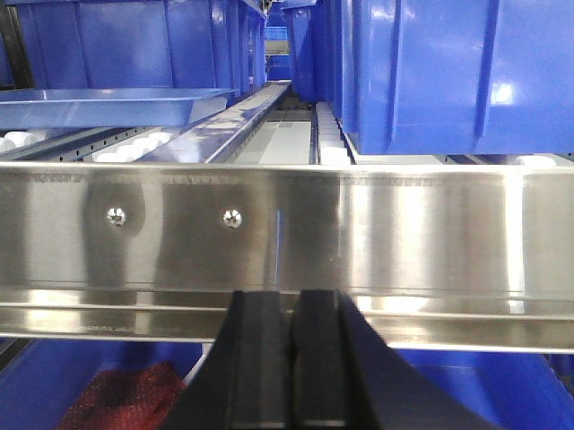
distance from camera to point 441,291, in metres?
0.22 metres
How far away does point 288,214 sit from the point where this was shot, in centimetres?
22 centimetres
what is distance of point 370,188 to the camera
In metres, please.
0.21 metres
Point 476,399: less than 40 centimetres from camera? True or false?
False
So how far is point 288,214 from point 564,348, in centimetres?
16 centimetres
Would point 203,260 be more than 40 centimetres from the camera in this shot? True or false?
False
